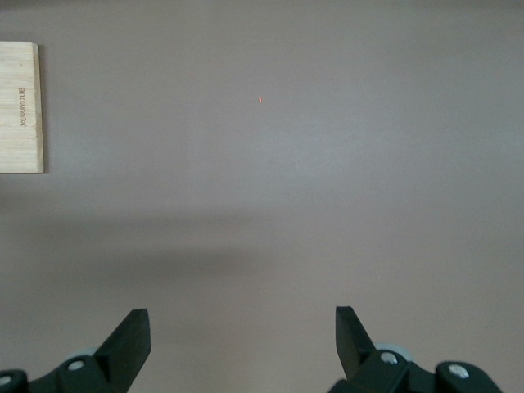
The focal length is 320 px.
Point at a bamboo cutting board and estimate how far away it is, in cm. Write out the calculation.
Position in the image: (20, 110)
Edges: (21, 42), (21, 172)
Size in pixels = 172 - 42 = 130 px
Physical size ≈ 23.8 cm
Depth = focal length · physical size / size in pixels = 320 · 23.8 / 130 = 58.6 cm
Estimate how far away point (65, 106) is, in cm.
59.8
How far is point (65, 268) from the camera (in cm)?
62.5
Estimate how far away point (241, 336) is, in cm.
63.5
